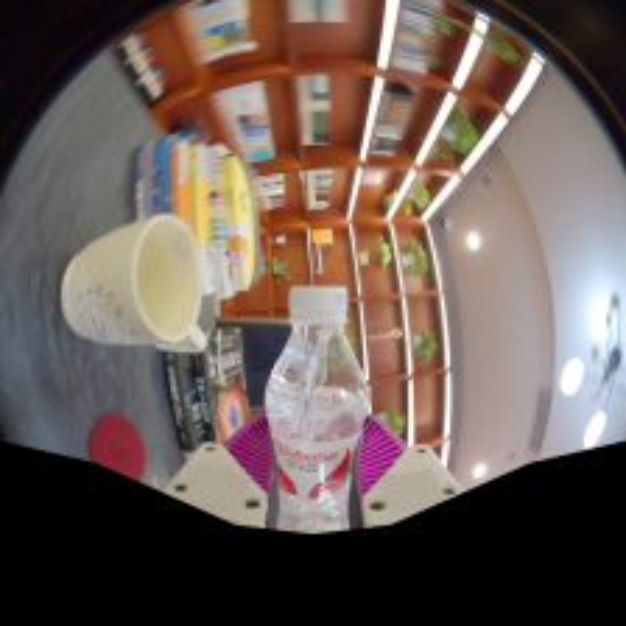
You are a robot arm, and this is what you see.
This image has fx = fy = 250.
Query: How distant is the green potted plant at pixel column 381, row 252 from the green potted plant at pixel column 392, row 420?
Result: approx. 1.618 m
